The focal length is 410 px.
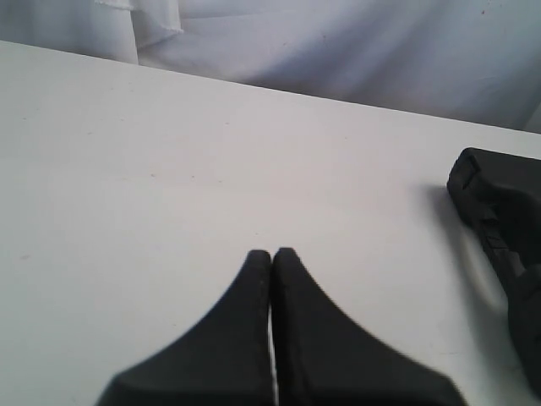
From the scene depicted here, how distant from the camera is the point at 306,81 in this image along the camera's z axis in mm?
854

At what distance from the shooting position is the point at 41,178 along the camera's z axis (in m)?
0.42

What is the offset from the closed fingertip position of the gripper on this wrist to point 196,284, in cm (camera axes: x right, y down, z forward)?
(-6.0, 4.9, 21.6)

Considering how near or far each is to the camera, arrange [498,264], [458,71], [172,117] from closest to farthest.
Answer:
[498,264]
[172,117]
[458,71]

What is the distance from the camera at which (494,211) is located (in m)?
0.41

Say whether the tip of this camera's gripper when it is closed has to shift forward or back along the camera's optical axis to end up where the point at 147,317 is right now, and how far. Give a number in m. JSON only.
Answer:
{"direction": "forward", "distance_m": 0.186}

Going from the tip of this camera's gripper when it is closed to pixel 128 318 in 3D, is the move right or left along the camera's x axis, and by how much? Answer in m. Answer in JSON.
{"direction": "left", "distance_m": 0.103}

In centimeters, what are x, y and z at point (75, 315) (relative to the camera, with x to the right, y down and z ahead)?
(-13.9, 9.4, 30.1)

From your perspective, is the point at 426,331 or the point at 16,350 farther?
the point at 426,331

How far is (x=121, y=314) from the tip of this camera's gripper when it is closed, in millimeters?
225

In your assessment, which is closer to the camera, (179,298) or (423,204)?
(179,298)

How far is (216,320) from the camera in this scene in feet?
0.26

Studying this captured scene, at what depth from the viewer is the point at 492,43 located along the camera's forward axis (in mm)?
795

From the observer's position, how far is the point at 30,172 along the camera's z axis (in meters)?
0.43

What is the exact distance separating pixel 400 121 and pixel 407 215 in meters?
0.25

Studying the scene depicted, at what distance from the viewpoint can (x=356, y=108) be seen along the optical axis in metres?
0.67

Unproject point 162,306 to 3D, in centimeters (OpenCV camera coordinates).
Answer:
(-8.0, 9.2, 31.5)

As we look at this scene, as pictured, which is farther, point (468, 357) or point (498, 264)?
point (498, 264)

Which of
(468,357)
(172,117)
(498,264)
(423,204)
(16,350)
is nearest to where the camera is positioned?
(16,350)

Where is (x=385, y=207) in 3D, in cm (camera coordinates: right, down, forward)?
(12.6, 2.6, 45.4)

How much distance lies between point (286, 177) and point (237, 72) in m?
0.45

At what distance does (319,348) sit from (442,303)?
32.5 centimetres

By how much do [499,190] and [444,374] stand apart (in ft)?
0.64

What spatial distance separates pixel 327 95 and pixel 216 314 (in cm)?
83.1

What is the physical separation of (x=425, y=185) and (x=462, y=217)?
0.217ft

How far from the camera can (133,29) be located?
0.83 meters

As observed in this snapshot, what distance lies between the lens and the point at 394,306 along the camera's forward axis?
1.124 feet
